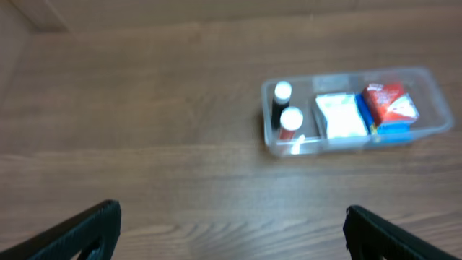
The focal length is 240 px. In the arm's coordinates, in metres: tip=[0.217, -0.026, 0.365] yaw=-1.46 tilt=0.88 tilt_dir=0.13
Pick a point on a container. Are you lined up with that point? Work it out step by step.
Container: at (308, 143)
Where the gripper would land if lowered vertically: (236, 232)
Gap right in the picture ≈ 0.131 m
Gap up in the picture ≈ 0.147 m
Picture right, in the arm's axes = (cos(yaw), sin(yaw)) = (cos(-1.46), sin(-1.46)) = (0.111, -0.994)
Picture up, in the arm's axes = (-sin(yaw), cos(yaw)) = (0.994, 0.111)
Move = gap right × picture right + gap up × picture up = 0.131 × (0.111, -0.994) + 0.147 × (0.994, 0.111) = (0.161, -0.114) m
Goal = tip + move = (0.217, -0.026) + (0.161, -0.114) = (0.378, -0.140) m
Length of the move = √(0.161² + (-0.114)²) = 0.197 m
Lined up (within 0.02 m)? 0.197 ≥ 0.02, so no
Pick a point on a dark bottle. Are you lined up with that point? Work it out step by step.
Dark bottle: at (283, 90)
Where the gripper would land if lowered vertically: (236, 232)
Gap right in the picture ≈ 0.085 m
Gap up in the picture ≈ 0.233 m
Picture right, in the arm's axes = (cos(yaw), sin(yaw)) = (cos(-1.46), sin(-1.46)) = (0.111, -0.994)
Picture up, in the arm's axes = (-sin(yaw), cos(yaw)) = (0.994, 0.111)
Move = gap right × picture right + gap up × picture up = 0.085 × (0.111, -0.994) + 0.233 × (0.994, 0.111) = (0.241, -0.059) m
Goal = tip + move = (0.217, -0.026) + (0.241, -0.059) = (0.458, -0.085) m
Length of the move = √(0.241² + (-0.059)²) = 0.248 m
Lined up (within 0.02 m)? 0.248 ≥ 0.02, so no
